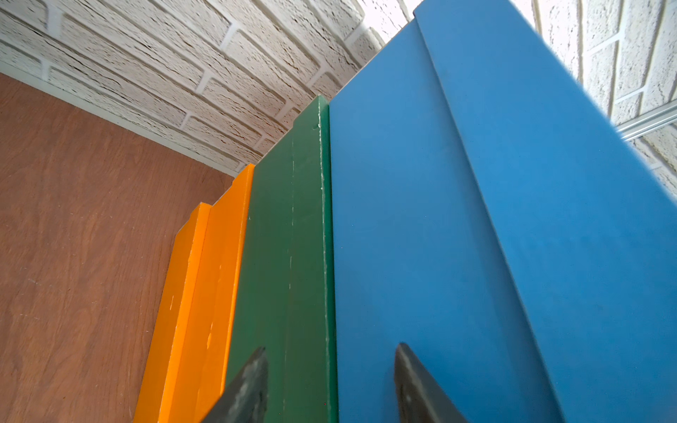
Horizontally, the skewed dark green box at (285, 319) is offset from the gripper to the left.
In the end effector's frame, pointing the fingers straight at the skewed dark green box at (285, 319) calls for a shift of 3 centimeters to the left and 4 centimeters down.
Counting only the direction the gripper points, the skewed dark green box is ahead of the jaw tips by 5 centimeters.
